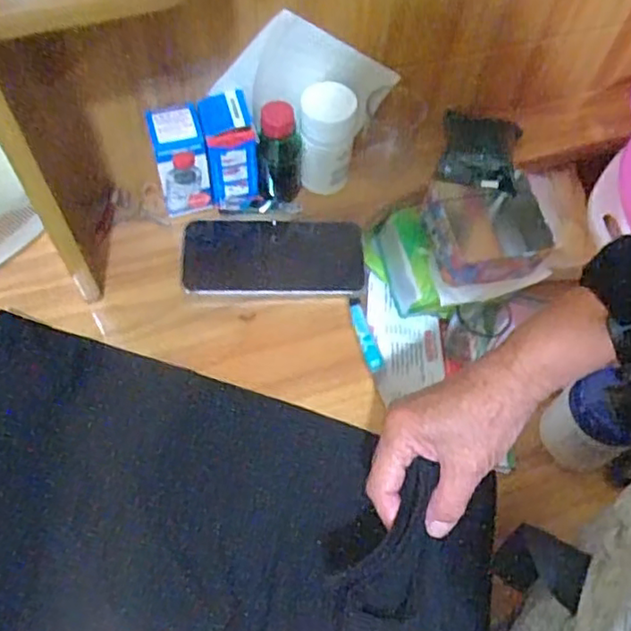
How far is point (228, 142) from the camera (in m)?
0.55
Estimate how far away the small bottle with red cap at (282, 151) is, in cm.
58.0
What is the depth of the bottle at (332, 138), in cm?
59.1
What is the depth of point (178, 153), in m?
0.55
